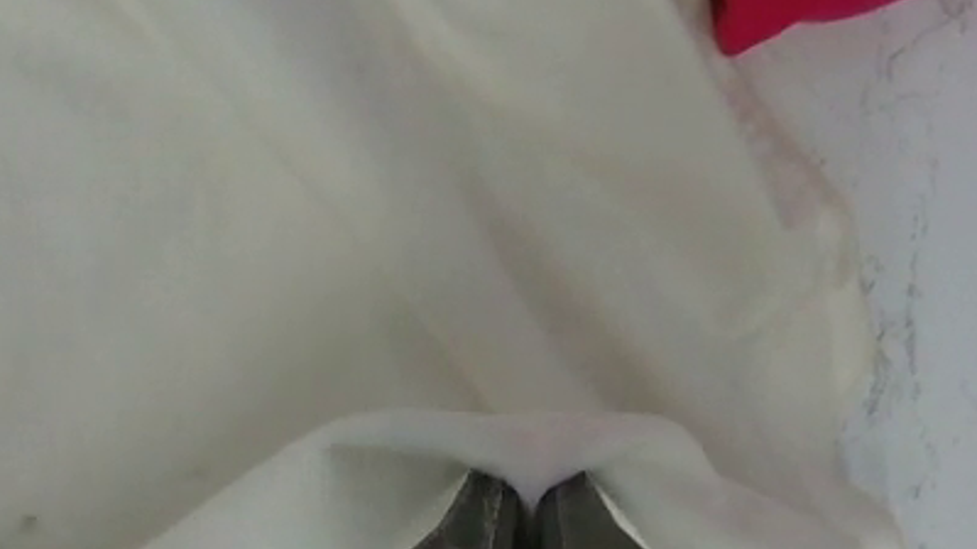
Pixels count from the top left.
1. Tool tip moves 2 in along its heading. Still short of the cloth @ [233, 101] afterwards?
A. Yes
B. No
A. Yes
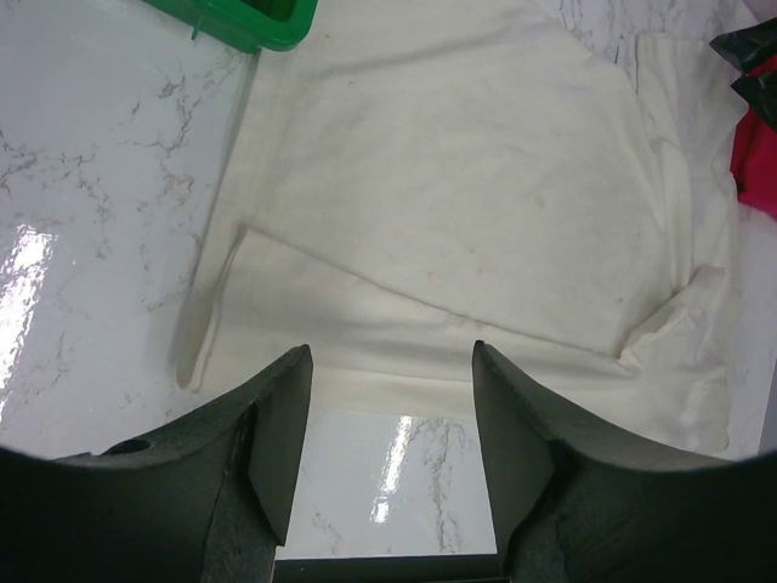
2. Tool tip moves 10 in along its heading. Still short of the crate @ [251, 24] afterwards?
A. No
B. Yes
A. No
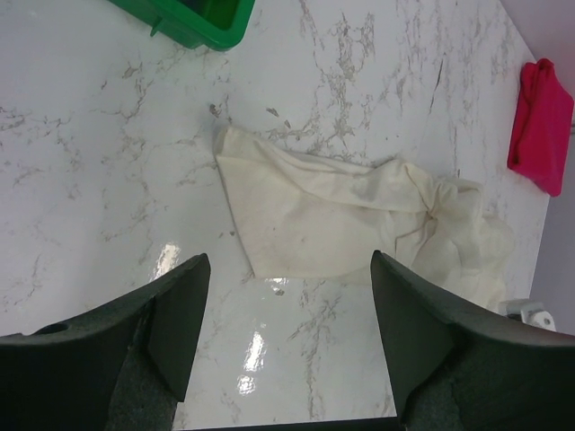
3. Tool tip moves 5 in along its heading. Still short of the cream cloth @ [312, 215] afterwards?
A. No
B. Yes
B. Yes
